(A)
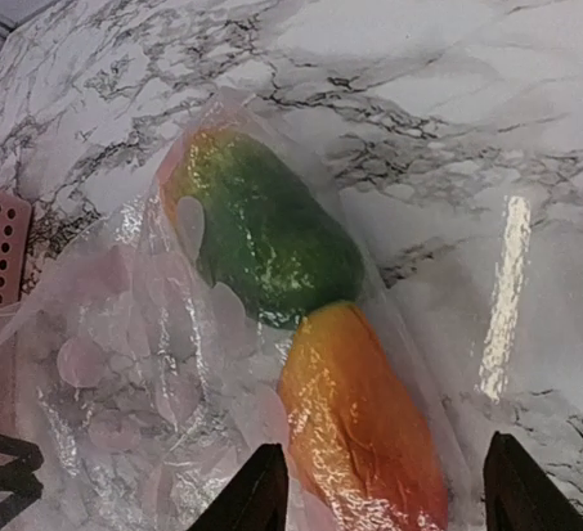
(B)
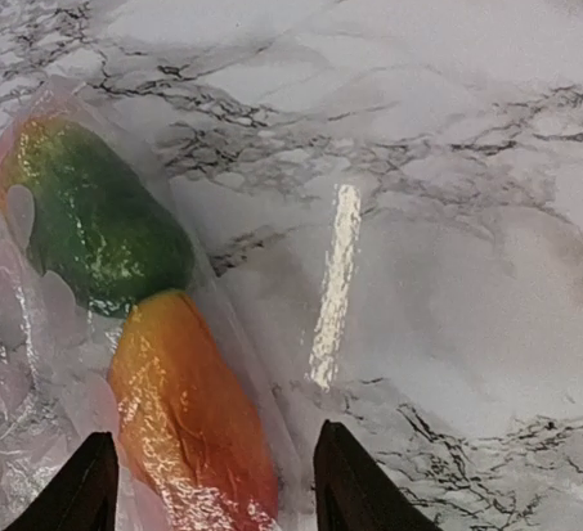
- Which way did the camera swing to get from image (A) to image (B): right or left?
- right
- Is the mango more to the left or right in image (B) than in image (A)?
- left
